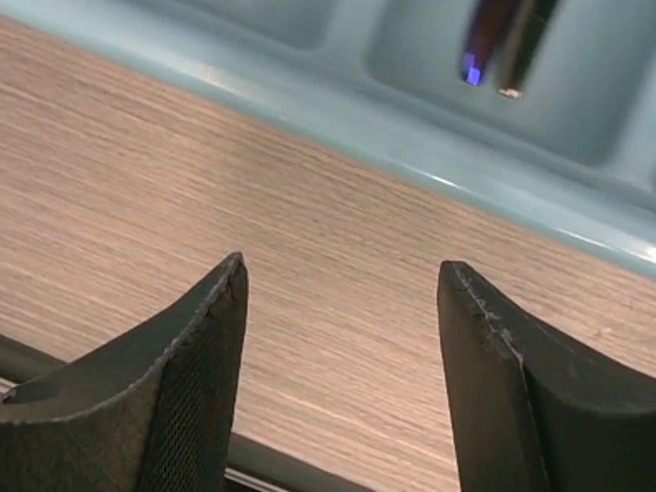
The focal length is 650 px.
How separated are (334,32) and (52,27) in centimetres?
12.0

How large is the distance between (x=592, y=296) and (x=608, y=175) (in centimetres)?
6.0

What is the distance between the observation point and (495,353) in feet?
0.306

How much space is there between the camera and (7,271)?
1.093 feet

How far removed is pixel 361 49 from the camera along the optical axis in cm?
28.7

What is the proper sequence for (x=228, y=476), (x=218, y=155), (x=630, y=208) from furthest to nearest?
(x=228, y=476) > (x=218, y=155) > (x=630, y=208)

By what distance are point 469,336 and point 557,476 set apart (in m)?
0.043

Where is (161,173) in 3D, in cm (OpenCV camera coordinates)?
(-7.9, -3.5, 31.5)

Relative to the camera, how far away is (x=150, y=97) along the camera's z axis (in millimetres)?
308

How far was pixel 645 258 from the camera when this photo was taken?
0.684 feet

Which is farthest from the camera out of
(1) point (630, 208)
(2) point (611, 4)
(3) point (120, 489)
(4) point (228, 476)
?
(4) point (228, 476)

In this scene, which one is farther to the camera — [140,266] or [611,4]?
[140,266]

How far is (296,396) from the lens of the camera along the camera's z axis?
32.8cm

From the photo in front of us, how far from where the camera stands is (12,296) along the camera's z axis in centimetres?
33.5

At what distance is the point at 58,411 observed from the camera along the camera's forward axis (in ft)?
0.234

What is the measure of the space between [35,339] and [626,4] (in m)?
0.323

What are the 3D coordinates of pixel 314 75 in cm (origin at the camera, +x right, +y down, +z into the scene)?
(-0.4, -5.7, 21.6)

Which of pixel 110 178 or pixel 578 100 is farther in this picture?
pixel 110 178

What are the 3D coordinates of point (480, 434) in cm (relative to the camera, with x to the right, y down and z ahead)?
(2.5, 3.0, 10.6)

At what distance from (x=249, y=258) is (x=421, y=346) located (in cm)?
9.2

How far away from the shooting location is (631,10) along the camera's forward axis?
0.885 feet

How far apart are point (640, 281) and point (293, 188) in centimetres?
16.8

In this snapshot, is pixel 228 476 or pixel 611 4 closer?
pixel 611 4
